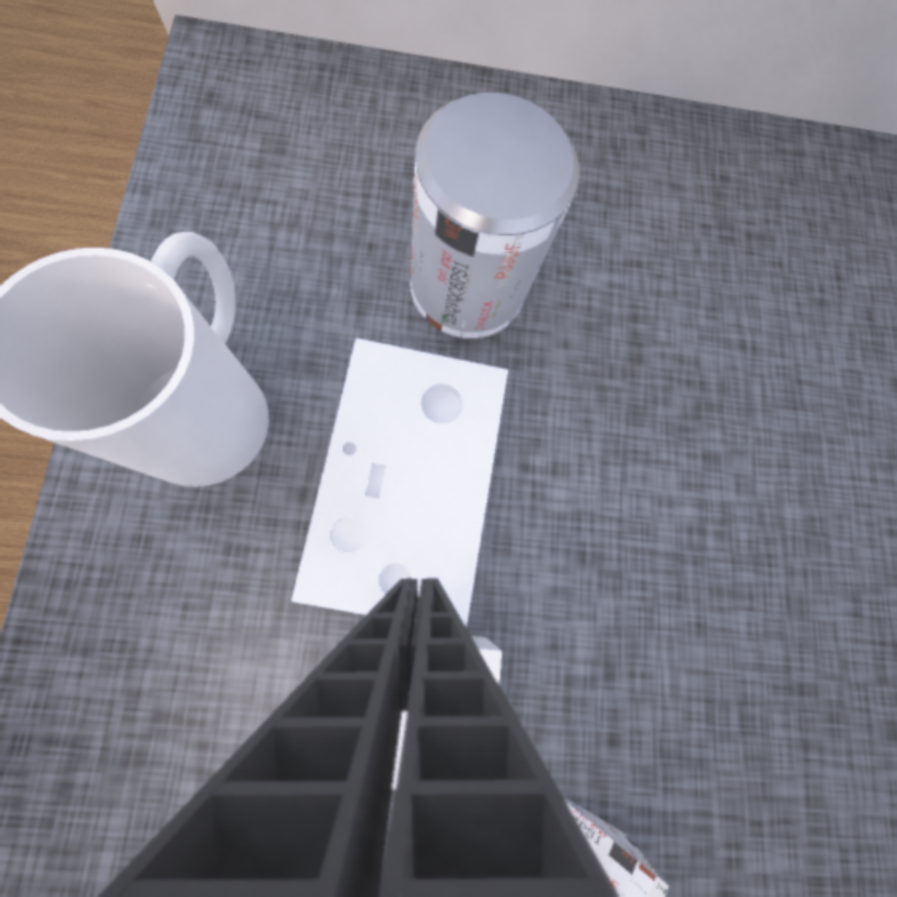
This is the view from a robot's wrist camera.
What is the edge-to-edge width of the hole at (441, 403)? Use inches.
1
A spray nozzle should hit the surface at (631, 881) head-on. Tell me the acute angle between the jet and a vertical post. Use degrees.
43
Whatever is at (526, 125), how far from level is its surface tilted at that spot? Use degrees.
0
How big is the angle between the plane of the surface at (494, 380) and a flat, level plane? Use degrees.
0
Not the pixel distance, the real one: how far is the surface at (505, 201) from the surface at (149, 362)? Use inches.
8
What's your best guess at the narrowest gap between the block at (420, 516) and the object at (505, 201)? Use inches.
1
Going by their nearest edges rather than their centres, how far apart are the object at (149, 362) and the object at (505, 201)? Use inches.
4
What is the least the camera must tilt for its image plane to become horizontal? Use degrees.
14
